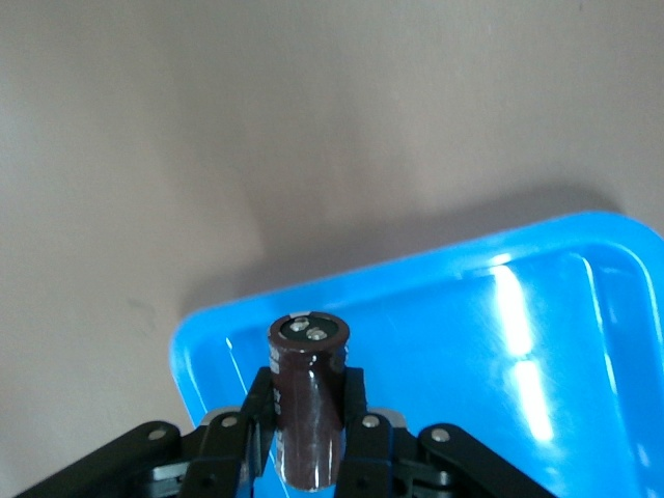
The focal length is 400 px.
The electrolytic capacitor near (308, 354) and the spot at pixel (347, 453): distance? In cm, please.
The electrolytic capacitor near (308, 354) and the spot at pixel (347, 453) sit about 4.3 cm from each other.

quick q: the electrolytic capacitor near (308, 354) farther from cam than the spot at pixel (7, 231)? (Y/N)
N.

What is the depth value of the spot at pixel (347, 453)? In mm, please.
The estimated depth of the spot at pixel (347, 453) from the camera is 96 mm.

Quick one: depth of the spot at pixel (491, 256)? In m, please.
Measured from the camera, the spot at pixel (491, 256) is 0.182 m away.

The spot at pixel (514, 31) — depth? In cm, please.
The spot at pixel (514, 31) has a depth from the camera of 19.0 cm.

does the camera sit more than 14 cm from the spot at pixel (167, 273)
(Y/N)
Y.

